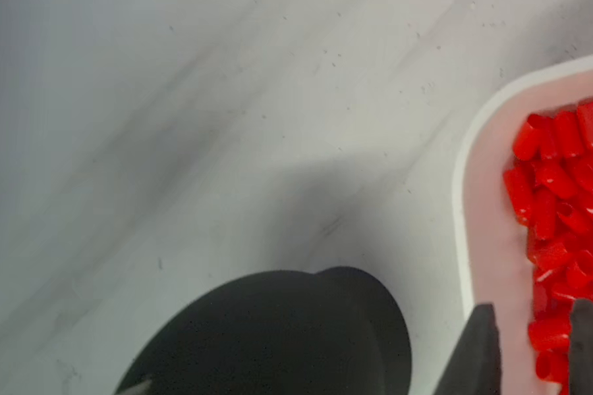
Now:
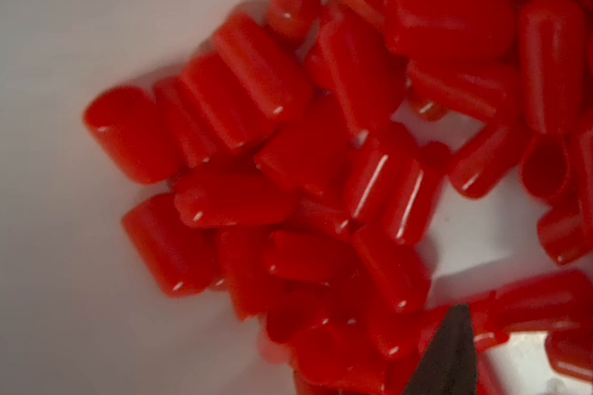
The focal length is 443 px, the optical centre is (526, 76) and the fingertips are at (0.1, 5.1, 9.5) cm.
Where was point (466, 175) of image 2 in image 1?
out of view
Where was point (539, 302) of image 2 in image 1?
out of view
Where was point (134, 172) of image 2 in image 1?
[520, 152]
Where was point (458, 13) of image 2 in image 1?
out of view
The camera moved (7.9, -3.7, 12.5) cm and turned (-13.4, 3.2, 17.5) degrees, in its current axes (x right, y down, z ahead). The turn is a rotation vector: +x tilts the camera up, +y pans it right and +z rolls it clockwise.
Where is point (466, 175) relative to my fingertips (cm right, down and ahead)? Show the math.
Match in image 1: out of view, so can't triangulate
Depth by eye ~ 9.9 cm
Right of the camera = (x - centre x) * depth / focal length = (466 - 526) * 9.9 / 443 = -1.3 cm
Down from the camera = (y - centre y) * depth / focal length = (175 - 76) * 9.9 / 443 = 2.2 cm
Offset = (right, down, depth) - fingertips = (-1.3, 2.2, 9.9) - (0.1, 5.1, 9.5) = (-1.4, -2.9, 0.4) cm
Between the fingers? no
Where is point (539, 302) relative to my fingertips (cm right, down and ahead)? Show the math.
Match in image 1: out of view, so can't triangulate
Depth by eye ~ 10.5 cm
Right of the camera ~ 0.3 cm
Down from the camera ~ 5.0 cm
Offset = (right, down, depth) - fingertips = (0.3, 5.0, 10.5) - (0.1, 5.1, 9.5) = (0.2, -0.1, 1.0) cm
Between the fingers? maybe
